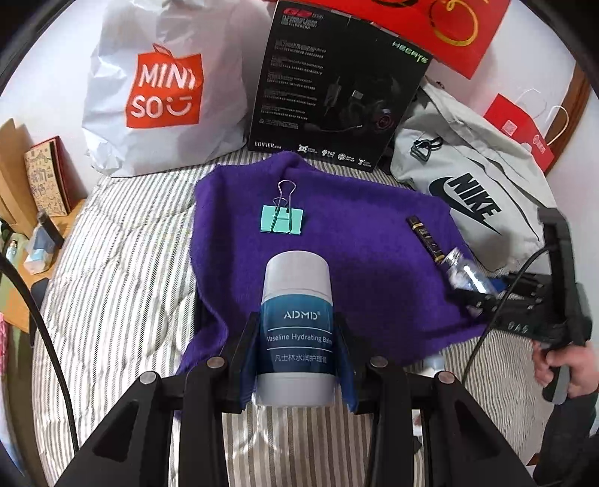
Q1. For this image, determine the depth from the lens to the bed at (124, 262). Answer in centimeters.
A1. 18.4

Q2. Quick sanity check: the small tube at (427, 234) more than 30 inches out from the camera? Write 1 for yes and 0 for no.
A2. 0

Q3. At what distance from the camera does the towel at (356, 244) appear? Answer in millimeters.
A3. 252

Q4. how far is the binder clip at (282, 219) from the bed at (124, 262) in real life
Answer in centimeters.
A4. 17.1

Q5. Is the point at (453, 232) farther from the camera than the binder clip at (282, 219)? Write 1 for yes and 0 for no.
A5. 1

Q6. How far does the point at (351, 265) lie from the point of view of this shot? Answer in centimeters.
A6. 23.4

